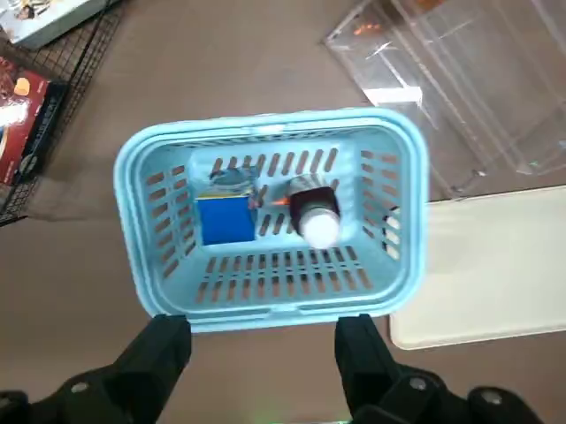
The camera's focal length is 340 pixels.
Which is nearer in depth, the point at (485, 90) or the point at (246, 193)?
The point at (246, 193)
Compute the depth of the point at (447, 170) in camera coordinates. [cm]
53.3 centimetres
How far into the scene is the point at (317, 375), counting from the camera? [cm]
62.3 centimetres
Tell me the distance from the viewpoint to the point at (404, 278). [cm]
39.4 centimetres
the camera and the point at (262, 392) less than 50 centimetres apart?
No
